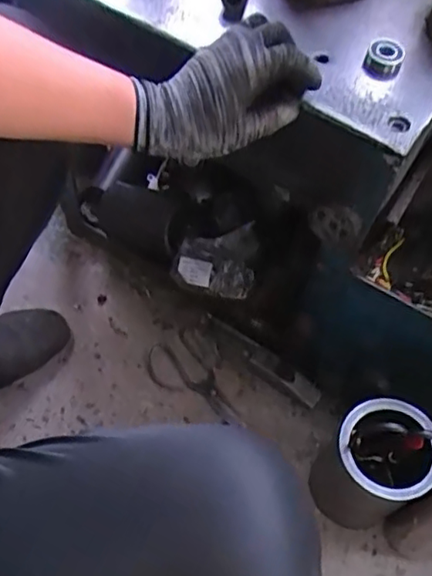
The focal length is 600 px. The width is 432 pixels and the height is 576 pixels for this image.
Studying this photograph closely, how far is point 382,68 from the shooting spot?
60.5 cm

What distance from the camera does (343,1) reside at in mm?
674

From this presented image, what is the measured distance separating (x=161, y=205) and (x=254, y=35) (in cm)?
43.1

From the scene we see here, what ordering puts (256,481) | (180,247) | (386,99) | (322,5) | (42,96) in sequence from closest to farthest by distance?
(256,481) → (42,96) → (386,99) → (322,5) → (180,247)

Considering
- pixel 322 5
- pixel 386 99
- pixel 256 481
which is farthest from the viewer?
pixel 322 5

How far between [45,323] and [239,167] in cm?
40.3

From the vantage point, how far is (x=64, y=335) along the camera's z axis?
0.90 m

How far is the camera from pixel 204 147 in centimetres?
54.3

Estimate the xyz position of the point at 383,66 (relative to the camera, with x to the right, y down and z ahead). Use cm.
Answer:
(16.0, -21.1, 60.7)

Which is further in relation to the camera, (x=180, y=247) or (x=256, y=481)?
(x=180, y=247)

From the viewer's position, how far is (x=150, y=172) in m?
1.02

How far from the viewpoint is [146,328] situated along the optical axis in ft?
3.06

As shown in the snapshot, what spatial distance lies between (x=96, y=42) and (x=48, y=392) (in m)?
0.48

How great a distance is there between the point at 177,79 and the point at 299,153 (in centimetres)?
14.3

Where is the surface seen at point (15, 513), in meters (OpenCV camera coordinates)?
(-0.124, 0.139, 0.354)

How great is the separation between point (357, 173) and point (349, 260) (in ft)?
0.47

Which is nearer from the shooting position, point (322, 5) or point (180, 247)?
point (322, 5)

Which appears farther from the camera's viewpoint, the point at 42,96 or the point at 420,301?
the point at 420,301

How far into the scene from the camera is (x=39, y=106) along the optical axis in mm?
475

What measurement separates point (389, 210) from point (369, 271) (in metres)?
0.08

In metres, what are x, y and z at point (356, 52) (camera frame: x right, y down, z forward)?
(0.140, -0.234, 0.632)

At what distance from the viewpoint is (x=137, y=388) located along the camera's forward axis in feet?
2.90

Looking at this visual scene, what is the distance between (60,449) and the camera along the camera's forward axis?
0.40 meters
